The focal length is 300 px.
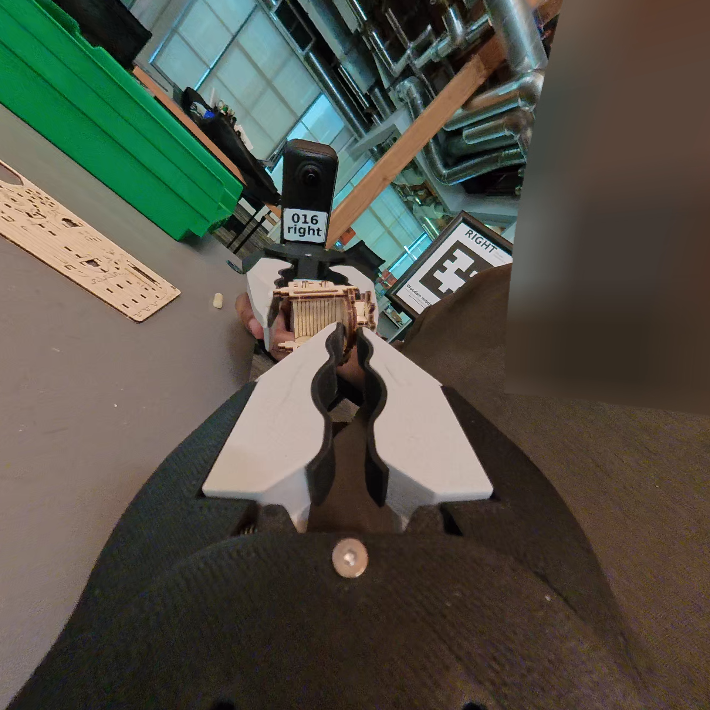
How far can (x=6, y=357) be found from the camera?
5.57 inches

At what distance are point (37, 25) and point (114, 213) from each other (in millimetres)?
171

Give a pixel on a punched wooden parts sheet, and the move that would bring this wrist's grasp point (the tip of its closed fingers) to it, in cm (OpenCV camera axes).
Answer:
(84, 246), offset (-21.9, -7.4, 8.9)

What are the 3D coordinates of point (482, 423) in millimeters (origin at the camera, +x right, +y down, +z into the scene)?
(35, 19, 82)

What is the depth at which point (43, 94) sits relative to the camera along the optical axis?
0.310 meters

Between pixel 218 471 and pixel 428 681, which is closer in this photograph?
pixel 428 681

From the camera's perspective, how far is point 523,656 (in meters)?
0.040

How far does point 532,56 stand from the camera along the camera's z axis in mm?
2011

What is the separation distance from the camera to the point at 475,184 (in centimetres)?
373.5

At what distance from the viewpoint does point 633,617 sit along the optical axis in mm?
120

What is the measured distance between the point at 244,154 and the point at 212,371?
58.93 inches

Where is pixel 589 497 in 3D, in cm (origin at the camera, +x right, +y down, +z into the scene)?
(12.1, 7.3, 15.3)

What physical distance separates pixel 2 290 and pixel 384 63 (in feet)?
15.804

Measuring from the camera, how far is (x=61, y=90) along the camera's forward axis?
1.019 feet

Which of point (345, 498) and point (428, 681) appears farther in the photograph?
point (345, 498)

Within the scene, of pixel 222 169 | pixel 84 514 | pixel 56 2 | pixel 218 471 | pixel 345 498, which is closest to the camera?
pixel 218 471

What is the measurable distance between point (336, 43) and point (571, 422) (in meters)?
5.382

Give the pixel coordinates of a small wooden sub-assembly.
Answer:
(318,311)

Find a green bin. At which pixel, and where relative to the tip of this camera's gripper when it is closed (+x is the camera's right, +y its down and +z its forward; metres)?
[115,115], offset (-0.263, -0.248, 0.174)

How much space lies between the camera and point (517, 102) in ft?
6.916
